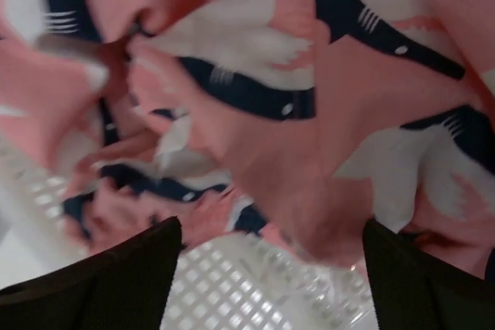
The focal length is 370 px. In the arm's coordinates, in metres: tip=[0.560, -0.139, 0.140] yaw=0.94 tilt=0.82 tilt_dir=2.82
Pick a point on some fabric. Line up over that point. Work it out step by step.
Fabric: pixel (346, 92)
Going straight down, the gripper lands at: (324, 193)
Offset right in the picture ~ 0.032 m
Offset up in the picture ~ 0.051 m
Picture right, in the arm's axes = (cos(yaw), sin(yaw)) = (cos(0.94), sin(0.94)) = (0.590, 0.808)
Picture up, in the arm's axes = (-sin(yaw), cos(yaw)) = (-0.808, 0.590)
Move = offset right * picture right + offset up * picture up = 0.032 * (0.590, 0.808) + 0.051 * (-0.808, 0.590) = (-0.022, 0.056) m
Target = tip + move = (0.560, -0.139) + (-0.022, 0.056) = (0.538, -0.083) m
Length of the move = sqrt((-0.022)**2 + 0.056**2) = 0.060 m
Lined up already (within 0.02 m)? 0.060 >= 0.02, so no
